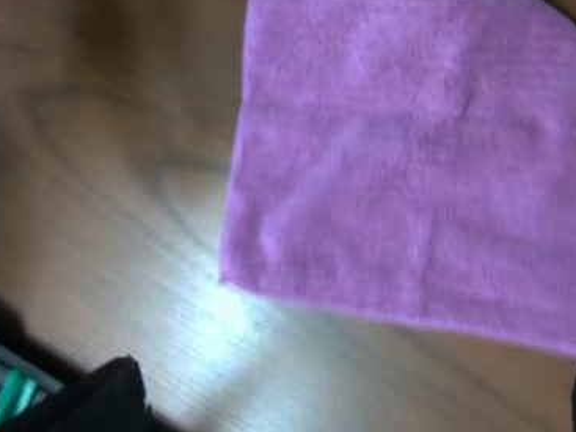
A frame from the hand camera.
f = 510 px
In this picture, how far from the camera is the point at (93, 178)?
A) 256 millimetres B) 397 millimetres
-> B)
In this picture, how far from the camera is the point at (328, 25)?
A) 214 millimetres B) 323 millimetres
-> B)
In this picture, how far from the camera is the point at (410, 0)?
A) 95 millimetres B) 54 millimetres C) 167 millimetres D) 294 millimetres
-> D)
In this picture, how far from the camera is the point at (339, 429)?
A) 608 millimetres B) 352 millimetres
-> B)
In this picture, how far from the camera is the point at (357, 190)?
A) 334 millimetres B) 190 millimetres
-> A)
